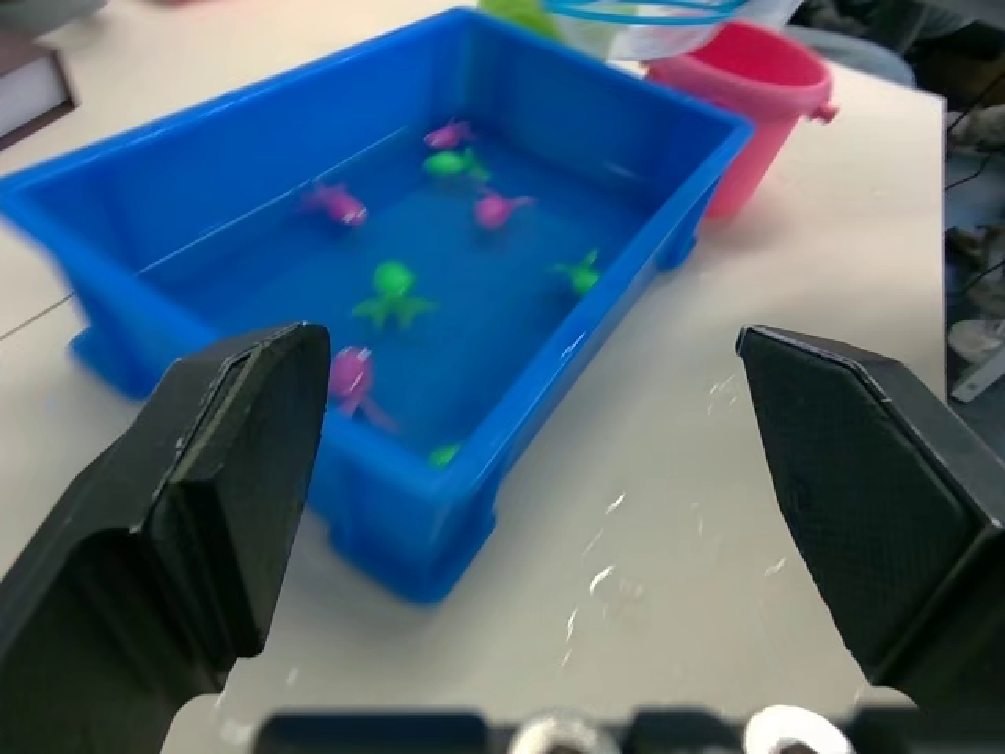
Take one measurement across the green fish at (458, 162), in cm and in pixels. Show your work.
Actual size ≈ 3.5 cm
Edge pixels: (426, 159), (482, 165)
Apparent size = √((482 - 426)² + (165 - 159)²) = 56 px
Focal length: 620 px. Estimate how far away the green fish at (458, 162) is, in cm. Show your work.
Distance = focal length × actual size / apparent size = 620 × 3.5 / 56 = 38.8 cm
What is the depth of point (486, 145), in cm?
39.3
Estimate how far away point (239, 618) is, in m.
0.066
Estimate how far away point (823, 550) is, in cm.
7.6
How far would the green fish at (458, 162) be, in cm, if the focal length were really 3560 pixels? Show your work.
Distance = focal length × actual size / apparent size = 3560 × 3.5 / 56 = 222.5 cm
